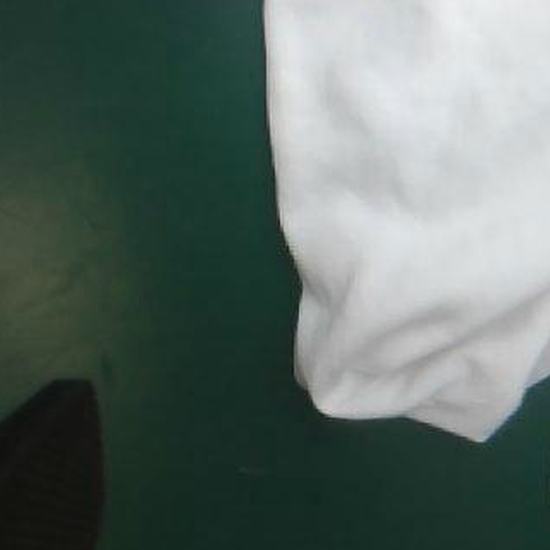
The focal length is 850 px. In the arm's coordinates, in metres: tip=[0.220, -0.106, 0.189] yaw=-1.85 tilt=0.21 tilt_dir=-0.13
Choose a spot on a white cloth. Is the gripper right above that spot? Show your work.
White cloth: at (531, 42)
Spot straight below the gripper: (343, 283)
Offset right in the picture ≈ 0.049 m
Offset up in the picture ≈ 0.059 m
Picture right, in the arm's axes = (cos(yaw), sin(yaw)) = (cos(-1.85), sin(-1.85)) = (-0.276, -0.961)
Picture up, in the arm's axes = (-sin(yaw), cos(yaw)) = (0.961, -0.276)
Move = offset right × picture right + offset up × picture up = 0.049 × (-0.276, -0.961) + 0.059 × (0.961, -0.276) = (0.043, -0.063) m
New position = tip + move = (0.220, -0.106) + (0.043, -0.063) = (0.263, -0.169) m
Length of the move = √(0.043² + (-0.063)²) = 0.076 m
Lined up (within 0.02 m)? 0.076 ≥ 0.02, so no
